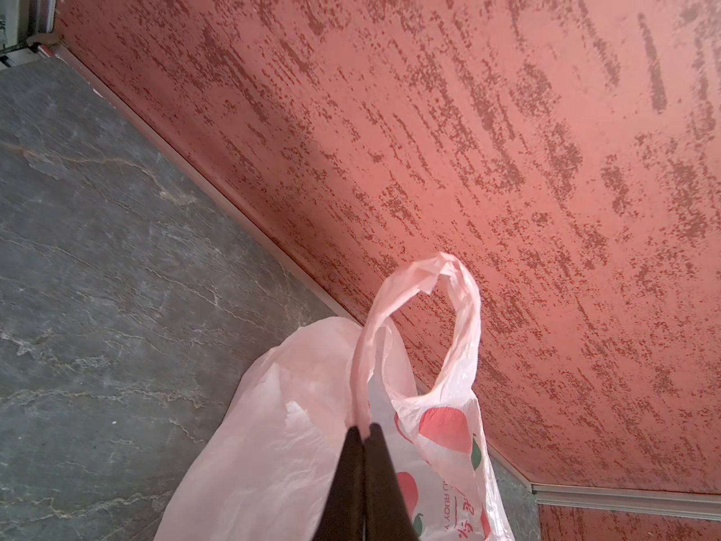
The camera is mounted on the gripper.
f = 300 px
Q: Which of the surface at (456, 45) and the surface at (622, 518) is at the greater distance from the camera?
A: surface at (622, 518)
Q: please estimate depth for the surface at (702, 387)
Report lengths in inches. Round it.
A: 15
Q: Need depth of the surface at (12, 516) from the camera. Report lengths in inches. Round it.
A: 8
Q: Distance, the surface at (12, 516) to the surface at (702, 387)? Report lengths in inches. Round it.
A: 27
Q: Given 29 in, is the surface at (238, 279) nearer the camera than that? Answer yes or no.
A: Yes.
